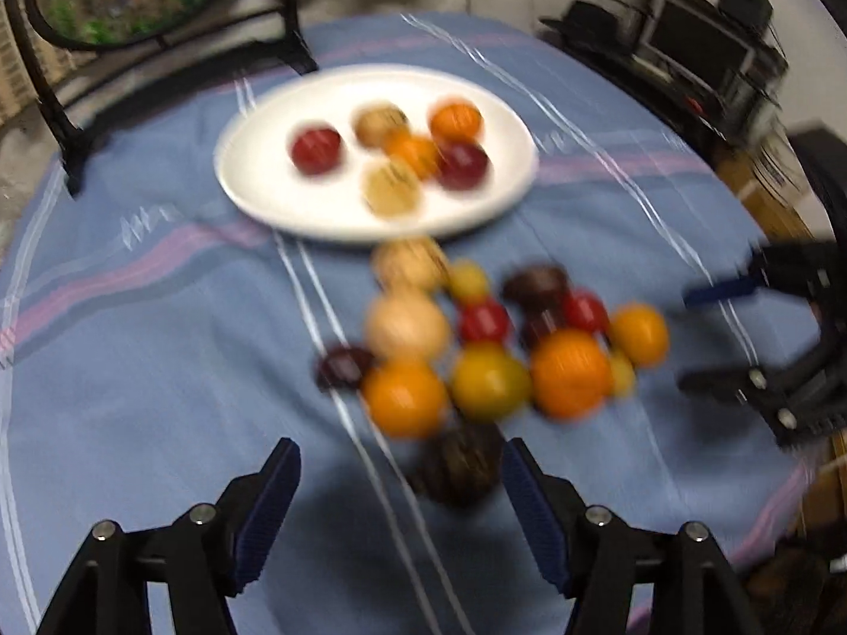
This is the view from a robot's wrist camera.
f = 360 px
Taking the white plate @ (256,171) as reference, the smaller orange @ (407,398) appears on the right side in the photo.
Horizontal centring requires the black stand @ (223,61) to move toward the right.
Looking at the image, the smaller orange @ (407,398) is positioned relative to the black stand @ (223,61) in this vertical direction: down.
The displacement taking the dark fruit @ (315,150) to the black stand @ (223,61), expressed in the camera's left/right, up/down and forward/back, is 17.0 centimeters left, 23.2 centimeters up and 9.3 centimeters forward.
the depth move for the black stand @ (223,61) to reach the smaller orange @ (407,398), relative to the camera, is closer
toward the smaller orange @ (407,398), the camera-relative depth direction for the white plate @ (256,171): closer
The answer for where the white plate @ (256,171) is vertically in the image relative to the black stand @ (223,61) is down.
